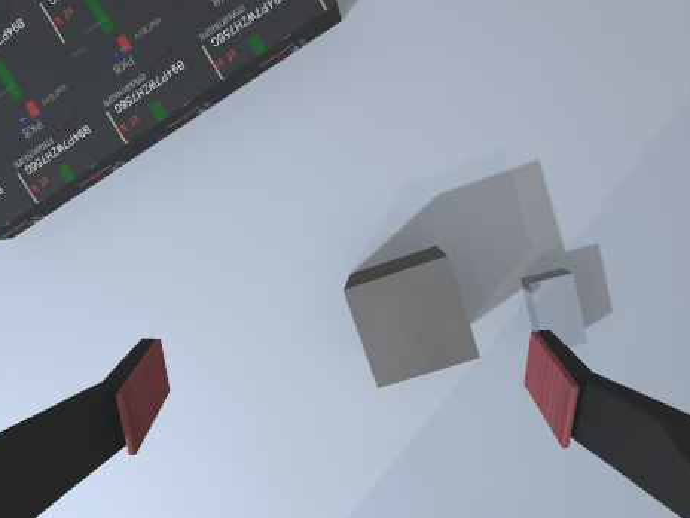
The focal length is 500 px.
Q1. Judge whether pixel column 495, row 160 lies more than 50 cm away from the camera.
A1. No.

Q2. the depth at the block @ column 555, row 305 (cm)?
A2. 25.6

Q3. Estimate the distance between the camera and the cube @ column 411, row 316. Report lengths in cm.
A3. 22.9

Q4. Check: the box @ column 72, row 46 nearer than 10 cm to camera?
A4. No.

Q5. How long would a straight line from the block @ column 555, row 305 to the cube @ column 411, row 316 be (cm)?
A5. 8.2

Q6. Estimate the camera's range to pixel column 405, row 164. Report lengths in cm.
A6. 27.0

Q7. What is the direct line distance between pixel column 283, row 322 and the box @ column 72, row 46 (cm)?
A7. 17.6

